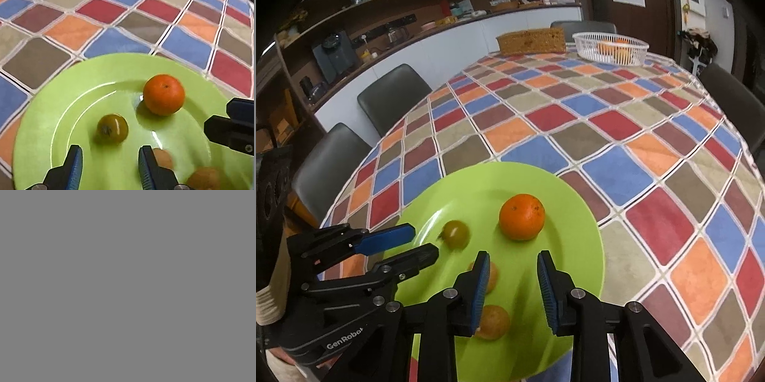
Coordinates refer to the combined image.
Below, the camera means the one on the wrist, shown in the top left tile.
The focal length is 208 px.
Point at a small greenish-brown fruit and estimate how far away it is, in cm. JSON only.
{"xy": [112, 128], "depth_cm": 16.6}
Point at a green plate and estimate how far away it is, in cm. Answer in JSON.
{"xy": [230, 173], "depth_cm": 16.0}
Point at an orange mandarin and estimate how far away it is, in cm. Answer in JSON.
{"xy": [163, 93], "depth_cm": 18.3}
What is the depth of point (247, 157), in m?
0.164
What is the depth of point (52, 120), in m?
0.179
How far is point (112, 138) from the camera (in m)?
0.168
